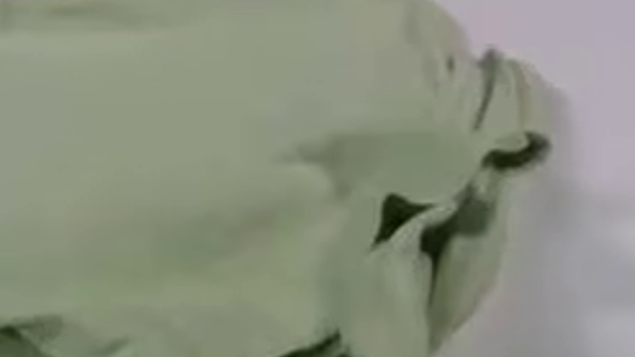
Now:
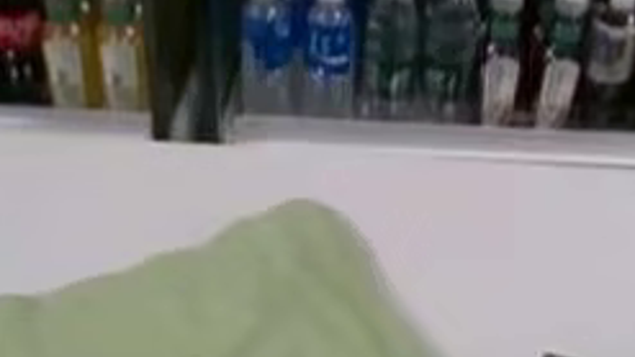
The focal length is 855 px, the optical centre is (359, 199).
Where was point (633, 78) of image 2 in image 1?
hidden
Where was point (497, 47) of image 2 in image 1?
out of view
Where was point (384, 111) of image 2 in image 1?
hidden
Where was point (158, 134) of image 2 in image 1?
hidden
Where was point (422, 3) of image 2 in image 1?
out of view
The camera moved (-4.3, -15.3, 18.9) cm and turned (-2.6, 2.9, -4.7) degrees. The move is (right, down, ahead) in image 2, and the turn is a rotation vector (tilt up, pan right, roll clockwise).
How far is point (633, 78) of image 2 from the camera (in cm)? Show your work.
Match in image 1: hidden, so can't triangulate
Depth ≈ 111.3 cm
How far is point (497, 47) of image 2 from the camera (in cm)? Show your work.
Match in image 1: out of view, so can't triangulate
Depth ≈ 107.1 cm
